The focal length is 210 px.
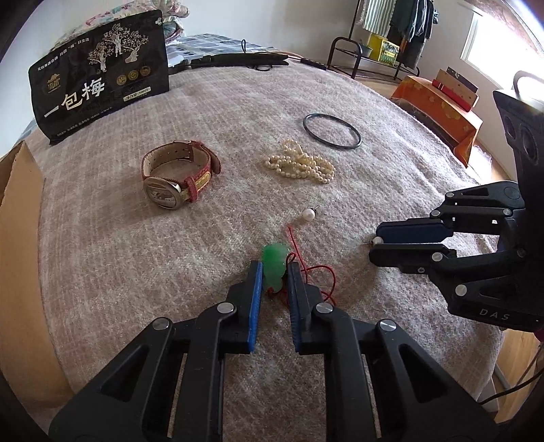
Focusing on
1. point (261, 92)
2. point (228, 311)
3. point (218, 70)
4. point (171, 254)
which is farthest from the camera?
point (218, 70)

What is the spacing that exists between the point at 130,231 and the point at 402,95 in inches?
69.70

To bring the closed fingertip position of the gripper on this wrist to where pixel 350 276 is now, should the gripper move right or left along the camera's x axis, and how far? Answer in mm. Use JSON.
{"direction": "right", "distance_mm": 49}

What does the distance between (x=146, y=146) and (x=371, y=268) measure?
0.225m

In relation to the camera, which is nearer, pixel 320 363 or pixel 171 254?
pixel 320 363

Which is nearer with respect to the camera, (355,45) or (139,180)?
(139,180)

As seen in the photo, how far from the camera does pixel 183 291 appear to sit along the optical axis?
105 mm

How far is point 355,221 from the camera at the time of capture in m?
0.150

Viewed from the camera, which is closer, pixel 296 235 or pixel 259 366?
pixel 259 366

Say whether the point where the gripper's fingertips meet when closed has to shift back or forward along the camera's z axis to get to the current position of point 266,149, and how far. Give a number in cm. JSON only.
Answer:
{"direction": "forward", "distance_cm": 5.2}

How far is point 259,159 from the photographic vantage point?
17.5cm

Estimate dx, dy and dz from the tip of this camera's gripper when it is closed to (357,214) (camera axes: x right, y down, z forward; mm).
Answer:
(66, -35, 24)

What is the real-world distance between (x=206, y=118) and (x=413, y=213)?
23.4cm

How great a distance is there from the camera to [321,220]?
147mm

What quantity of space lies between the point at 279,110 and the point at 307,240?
0.576 ft

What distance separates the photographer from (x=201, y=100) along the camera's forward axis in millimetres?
237

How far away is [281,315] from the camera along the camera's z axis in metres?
0.106

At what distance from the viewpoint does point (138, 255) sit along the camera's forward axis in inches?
4.41

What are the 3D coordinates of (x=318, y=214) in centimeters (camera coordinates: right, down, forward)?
(3.3, 0.0, 14.9)

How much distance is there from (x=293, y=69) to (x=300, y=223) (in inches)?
15.23

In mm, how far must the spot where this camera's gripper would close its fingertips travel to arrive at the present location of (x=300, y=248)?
22

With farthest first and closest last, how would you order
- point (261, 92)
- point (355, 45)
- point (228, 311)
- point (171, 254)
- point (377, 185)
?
point (355, 45)
point (261, 92)
point (377, 185)
point (171, 254)
point (228, 311)

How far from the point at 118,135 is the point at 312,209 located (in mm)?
229

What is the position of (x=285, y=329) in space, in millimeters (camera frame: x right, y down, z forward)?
(7, 62, 101)

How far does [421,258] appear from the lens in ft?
0.334

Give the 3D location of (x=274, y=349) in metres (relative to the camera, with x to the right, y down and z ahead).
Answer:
(0.001, 0.071, 0.094)

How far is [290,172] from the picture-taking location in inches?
6.66
